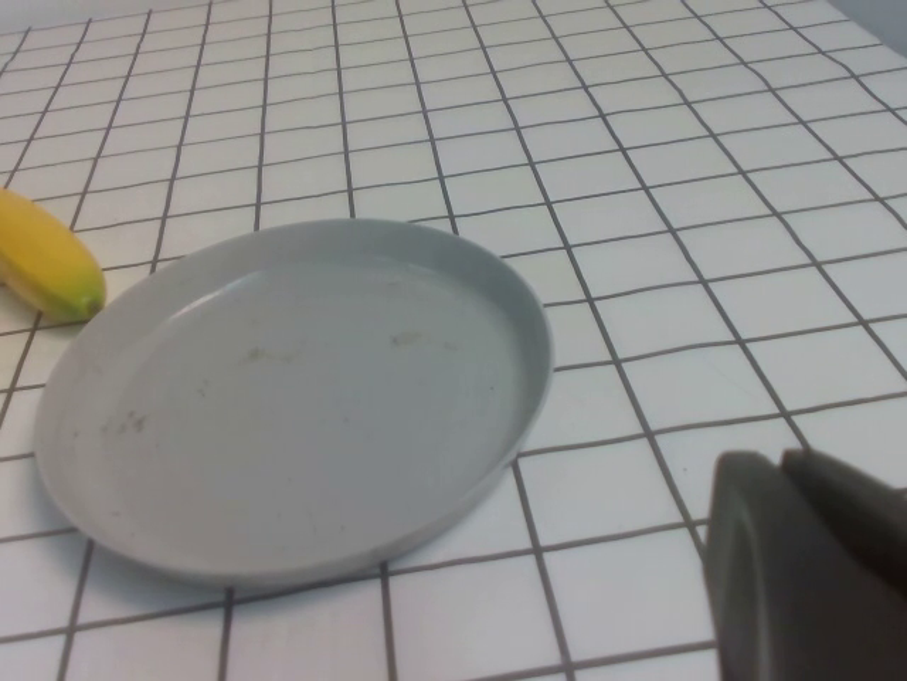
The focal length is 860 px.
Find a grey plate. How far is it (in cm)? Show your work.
Location: (285, 399)
Endpoints: (35, 458), (550, 351)
Size in pixels = sqrt((550 - 35)^2 + (458 - 351)^2) = 526 px
Physical size: about 18.9 cm
Distance = focal length * physical size / size in pixels = 860 * 18.9 / 526 = 30.9 cm
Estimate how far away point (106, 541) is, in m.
0.28
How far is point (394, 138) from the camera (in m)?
0.50
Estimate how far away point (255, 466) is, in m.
0.31
